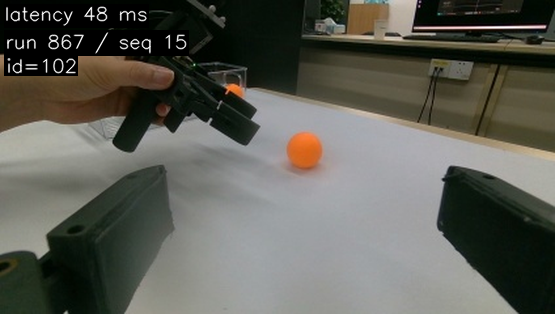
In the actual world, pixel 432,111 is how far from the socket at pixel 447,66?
about 0.24 m
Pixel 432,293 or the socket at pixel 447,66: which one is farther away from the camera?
the socket at pixel 447,66
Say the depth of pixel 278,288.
about 0.18 m
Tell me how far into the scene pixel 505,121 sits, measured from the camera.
about 1.27 m
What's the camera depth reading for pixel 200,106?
about 0.23 m
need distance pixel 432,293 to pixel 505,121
about 1.46 m
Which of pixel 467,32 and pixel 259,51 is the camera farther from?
pixel 467,32
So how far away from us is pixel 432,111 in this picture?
about 1.47 m
